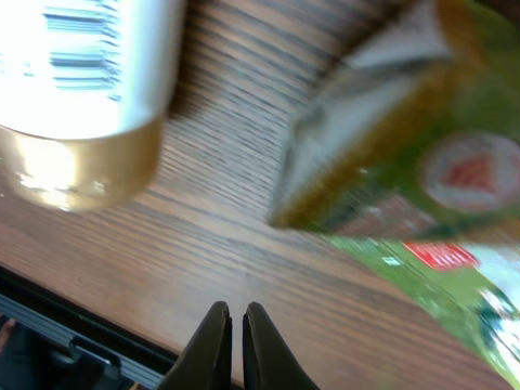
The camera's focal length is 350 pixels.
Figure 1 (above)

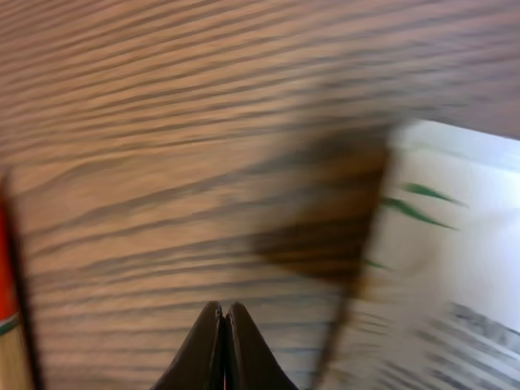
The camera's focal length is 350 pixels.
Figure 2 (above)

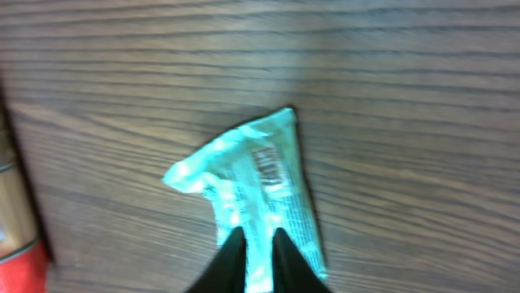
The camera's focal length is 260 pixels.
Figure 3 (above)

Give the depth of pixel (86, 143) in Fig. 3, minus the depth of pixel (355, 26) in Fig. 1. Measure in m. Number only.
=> 0.114
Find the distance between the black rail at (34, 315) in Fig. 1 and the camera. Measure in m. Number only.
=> 0.288
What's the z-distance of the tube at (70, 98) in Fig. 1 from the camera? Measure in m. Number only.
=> 0.076
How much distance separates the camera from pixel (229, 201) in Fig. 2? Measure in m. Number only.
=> 0.121
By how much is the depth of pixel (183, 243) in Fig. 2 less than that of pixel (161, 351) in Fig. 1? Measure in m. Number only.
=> 0.158
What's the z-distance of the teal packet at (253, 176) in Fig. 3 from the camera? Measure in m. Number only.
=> 0.172
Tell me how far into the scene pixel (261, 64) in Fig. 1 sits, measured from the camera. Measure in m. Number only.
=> 0.101
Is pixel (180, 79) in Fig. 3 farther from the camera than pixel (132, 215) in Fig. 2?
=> Yes
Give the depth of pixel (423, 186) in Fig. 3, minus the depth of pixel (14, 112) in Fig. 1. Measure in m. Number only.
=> 0.087
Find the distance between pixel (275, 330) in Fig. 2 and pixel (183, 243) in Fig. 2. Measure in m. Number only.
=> 0.044
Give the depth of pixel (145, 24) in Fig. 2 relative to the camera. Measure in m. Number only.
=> 0.124
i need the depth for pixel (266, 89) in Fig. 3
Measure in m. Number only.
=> 0.159
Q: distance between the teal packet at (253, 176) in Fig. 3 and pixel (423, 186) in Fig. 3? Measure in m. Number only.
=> 0.107
